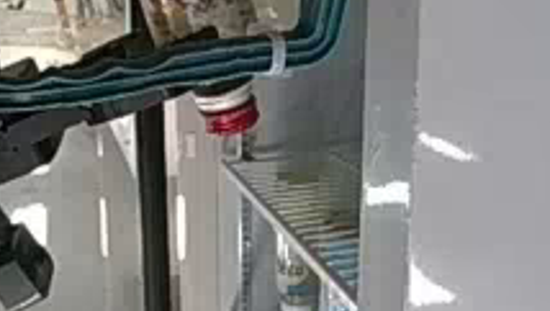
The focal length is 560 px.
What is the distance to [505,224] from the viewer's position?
0.973 feet

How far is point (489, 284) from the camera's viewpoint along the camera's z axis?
303 millimetres

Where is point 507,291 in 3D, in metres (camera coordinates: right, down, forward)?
(0.113, 0.066, 0.308)

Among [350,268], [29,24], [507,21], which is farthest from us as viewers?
[29,24]

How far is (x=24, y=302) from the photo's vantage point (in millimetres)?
368

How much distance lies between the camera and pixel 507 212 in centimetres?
29.5

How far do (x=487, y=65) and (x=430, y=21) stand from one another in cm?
3.6

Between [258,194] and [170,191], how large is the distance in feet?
0.637

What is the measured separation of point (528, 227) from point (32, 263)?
304 millimetres

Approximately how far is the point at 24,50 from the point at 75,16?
0.085 meters

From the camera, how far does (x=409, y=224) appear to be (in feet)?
0.918

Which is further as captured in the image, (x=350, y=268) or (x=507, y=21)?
(x=350, y=268)

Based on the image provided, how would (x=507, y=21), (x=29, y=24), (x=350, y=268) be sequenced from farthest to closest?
(x=29, y=24)
(x=350, y=268)
(x=507, y=21)

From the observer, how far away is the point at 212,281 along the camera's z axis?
0.830 meters

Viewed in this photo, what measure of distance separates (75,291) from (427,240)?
0.636 m

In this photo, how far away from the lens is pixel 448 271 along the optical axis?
0.963ft

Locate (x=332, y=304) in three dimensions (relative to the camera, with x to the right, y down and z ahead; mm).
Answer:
(55, 150, 601)

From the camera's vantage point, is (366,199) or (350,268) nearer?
(366,199)

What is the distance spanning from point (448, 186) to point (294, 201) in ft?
1.152

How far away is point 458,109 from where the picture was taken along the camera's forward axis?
271mm

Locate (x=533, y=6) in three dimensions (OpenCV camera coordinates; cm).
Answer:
(11.5, -6.8, 26.9)

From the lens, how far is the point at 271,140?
791 mm

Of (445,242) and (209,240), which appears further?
(209,240)
